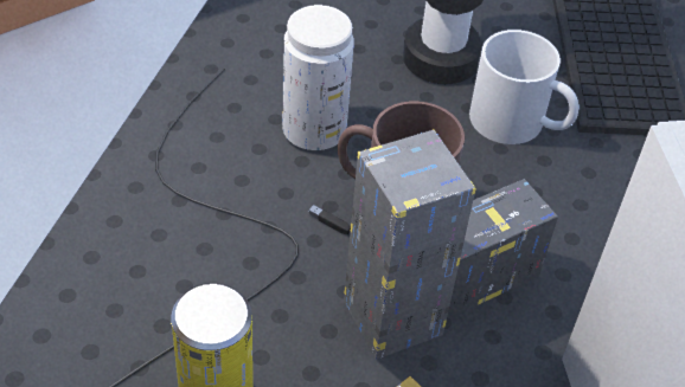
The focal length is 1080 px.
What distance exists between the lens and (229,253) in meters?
1.082

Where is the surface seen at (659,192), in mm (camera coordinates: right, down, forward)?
(229, -1, 782)

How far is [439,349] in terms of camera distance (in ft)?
3.347

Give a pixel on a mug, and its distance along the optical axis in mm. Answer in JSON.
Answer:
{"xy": [513, 100], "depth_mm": 1156}

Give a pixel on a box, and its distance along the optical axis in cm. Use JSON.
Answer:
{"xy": [501, 245], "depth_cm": 99.6}

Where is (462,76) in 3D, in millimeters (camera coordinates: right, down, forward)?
(140, -136, 1257)

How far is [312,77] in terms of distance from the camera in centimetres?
109.5

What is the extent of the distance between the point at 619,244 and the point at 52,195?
169.4 centimetres

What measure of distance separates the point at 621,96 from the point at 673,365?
1.731 feet

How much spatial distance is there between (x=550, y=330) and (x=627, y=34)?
1.479 feet

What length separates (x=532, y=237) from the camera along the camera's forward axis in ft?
3.335

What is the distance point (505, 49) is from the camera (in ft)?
3.956

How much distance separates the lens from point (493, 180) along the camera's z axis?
1168 millimetres

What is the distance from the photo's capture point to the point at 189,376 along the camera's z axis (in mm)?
908

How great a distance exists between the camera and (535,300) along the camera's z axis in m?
1.065
